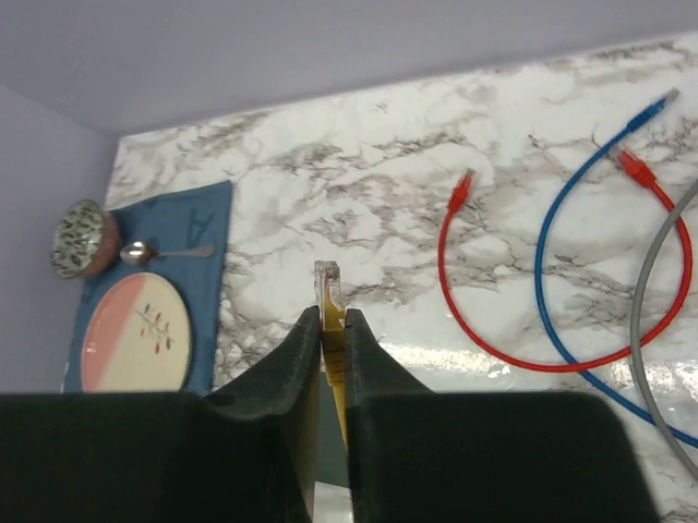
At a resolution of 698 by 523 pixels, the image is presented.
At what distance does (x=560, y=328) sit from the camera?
0.356 meters

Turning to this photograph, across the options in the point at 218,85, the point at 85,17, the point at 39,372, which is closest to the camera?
the point at 85,17

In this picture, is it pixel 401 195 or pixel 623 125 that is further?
pixel 401 195

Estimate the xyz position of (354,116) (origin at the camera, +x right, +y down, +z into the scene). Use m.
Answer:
(0.004, -0.174, 0.505)

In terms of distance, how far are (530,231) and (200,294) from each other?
1.283 feet

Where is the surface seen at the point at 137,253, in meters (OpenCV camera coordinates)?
(-0.296, -0.014, 0.590)

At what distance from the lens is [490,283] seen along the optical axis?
39.0 centimetres

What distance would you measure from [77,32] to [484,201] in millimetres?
475

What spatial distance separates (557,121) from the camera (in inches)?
15.59

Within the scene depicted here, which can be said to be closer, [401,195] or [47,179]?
[401,195]

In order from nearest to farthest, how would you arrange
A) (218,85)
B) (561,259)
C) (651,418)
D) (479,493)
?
(479,493)
(651,418)
(561,259)
(218,85)

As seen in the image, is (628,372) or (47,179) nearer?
(628,372)

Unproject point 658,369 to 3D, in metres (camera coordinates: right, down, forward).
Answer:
(0.231, 0.080, 0.320)

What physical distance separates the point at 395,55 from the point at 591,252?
275 mm

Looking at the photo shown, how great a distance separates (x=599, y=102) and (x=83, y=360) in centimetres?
70.5

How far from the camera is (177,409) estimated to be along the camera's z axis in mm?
39

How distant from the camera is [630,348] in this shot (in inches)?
12.69

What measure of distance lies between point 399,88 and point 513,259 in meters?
0.238

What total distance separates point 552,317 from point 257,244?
0.336 meters

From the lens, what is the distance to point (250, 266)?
523 millimetres

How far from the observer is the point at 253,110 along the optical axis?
58.6cm

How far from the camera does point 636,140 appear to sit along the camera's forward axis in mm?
362

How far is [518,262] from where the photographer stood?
0.383 m
